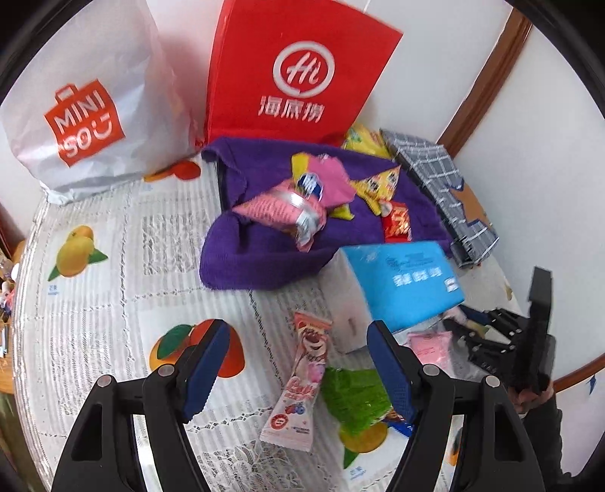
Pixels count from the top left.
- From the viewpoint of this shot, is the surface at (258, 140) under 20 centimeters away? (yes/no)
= No
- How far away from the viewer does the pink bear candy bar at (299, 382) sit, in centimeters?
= 15.8
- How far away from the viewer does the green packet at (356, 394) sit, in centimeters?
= 15.3
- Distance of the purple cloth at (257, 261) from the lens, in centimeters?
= 19.1
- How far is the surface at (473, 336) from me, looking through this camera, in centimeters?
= 21.4
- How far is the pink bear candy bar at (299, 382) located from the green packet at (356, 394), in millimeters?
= 45
